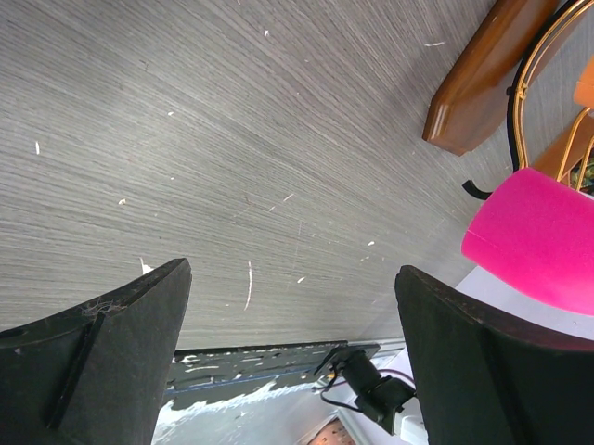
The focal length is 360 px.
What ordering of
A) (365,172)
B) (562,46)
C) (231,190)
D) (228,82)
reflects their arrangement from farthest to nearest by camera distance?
(562,46), (365,172), (231,190), (228,82)

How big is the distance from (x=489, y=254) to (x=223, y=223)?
20.5 cm

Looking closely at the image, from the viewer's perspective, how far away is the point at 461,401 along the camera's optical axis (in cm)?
8.8

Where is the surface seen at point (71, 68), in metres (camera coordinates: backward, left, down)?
(-0.169, 0.106, -0.074)

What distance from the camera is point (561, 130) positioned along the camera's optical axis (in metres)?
0.587

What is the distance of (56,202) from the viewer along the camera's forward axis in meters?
0.206

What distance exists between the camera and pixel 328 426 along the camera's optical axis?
1.044 meters

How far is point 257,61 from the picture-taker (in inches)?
8.63

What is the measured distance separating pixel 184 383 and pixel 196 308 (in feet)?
0.456

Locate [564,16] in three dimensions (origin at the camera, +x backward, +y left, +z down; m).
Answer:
(-0.330, -0.245, -0.191)

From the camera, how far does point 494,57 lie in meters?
0.325

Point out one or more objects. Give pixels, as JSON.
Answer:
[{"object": "pink glass", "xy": [538, 236]}]

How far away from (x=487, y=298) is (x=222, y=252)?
0.781 metres

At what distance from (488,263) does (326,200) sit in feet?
0.491

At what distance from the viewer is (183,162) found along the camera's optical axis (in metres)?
0.236

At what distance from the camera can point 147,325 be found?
104 mm

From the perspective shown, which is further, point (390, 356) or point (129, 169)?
point (390, 356)

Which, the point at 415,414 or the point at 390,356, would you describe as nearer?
the point at 415,414
